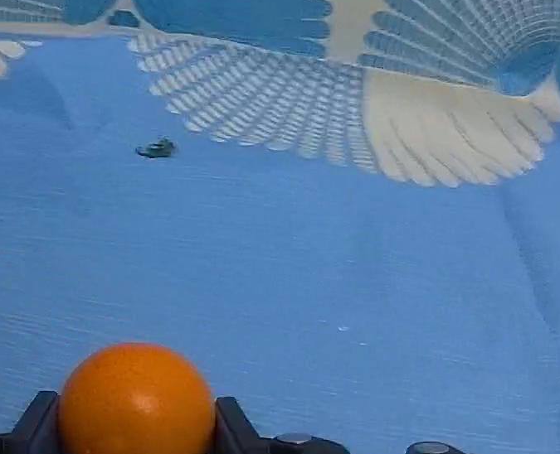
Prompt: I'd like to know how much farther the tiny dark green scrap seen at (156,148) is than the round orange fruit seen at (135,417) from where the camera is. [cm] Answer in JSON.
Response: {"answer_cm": 16.1}

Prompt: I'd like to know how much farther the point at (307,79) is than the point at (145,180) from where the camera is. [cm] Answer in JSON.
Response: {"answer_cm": 8.8}

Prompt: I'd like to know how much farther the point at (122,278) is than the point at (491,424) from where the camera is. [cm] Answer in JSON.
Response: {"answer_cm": 3.0}

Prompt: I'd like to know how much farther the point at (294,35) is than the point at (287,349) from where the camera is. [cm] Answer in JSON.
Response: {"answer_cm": 19.9}

